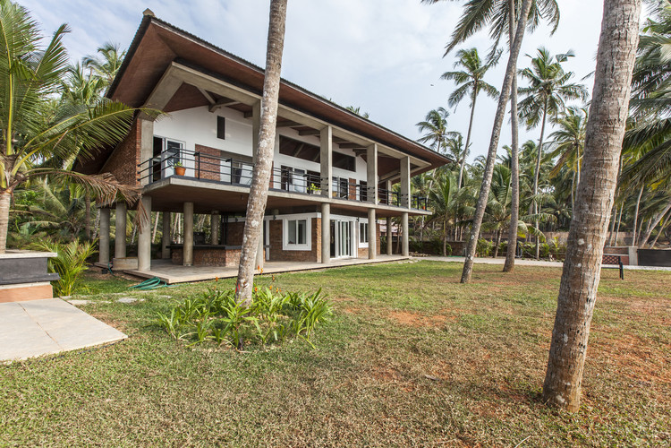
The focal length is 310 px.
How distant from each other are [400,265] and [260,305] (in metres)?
11.6

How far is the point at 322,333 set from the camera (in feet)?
14.6

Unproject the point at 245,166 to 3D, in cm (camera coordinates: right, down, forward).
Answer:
(-426, -273, 1489)

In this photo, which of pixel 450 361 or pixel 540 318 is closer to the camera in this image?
pixel 450 361

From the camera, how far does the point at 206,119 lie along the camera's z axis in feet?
45.1

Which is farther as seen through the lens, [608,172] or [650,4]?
[650,4]

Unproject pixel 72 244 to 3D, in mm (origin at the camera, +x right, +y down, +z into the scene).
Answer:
(-6191, 475, 7418)

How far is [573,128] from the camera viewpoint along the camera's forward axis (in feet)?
70.4

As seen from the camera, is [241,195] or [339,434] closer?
[339,434]

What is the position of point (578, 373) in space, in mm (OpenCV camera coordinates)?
(1963, 1204, 2543)

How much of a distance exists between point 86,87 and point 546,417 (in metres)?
22.0

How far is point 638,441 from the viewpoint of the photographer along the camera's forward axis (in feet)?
7.12

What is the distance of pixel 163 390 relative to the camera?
2787 mm

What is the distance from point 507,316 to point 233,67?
32.6 feet

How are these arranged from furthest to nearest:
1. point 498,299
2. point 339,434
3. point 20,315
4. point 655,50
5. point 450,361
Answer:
1. point 655,50
2. point 498,299
3. point 20,315
4. point 450,361
5. point 339,434

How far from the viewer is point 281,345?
398 centimetres

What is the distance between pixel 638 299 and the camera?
7102mm

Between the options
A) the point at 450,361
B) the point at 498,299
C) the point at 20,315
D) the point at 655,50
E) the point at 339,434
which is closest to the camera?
the point at 339,434

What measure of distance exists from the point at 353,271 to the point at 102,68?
71.2ft

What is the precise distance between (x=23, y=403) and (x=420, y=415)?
10.3 ft

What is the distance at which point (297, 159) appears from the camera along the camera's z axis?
670 inches

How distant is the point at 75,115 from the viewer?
24.2ft

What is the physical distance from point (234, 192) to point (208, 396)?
28.8ft
